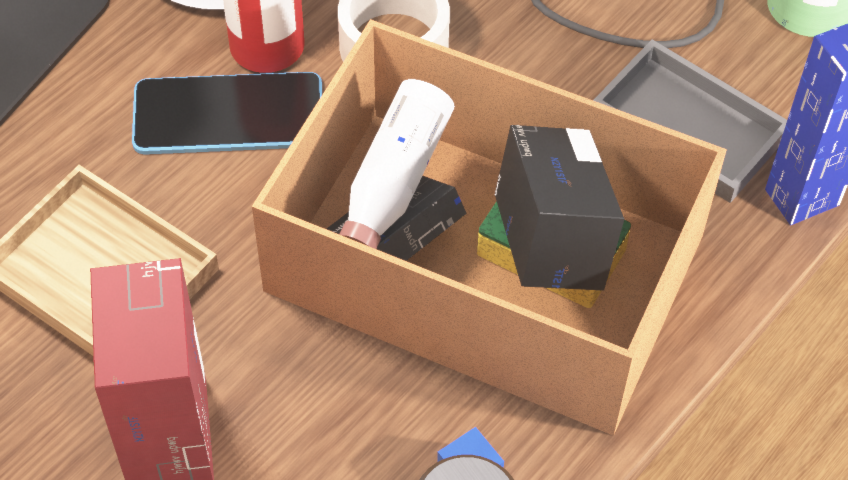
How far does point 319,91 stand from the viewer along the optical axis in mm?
1417

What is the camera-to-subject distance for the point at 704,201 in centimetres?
123.5

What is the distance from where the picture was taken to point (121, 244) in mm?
1335

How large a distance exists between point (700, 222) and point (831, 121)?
124mm

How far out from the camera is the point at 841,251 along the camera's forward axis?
2.321m

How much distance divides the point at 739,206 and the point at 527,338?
275mm

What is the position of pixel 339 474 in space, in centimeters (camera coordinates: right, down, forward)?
(-6.3, 17.5, 122.9)

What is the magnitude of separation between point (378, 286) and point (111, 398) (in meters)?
0.233

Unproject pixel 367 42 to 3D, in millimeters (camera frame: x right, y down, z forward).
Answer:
(-45, -157, 1314)

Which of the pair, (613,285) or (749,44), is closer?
(613,285)

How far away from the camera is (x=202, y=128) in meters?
1.394

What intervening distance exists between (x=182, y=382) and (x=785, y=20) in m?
0.674

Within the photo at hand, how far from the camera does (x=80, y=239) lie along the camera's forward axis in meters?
1.338

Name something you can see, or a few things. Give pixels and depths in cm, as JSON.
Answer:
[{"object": "phone", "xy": [222, 112], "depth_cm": 140.4}]

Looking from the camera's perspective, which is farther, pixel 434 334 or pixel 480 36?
pixel 480 36

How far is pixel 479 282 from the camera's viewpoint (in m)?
1.319

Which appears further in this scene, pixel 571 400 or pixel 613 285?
pixel 613 285

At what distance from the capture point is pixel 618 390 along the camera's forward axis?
46.95 inches
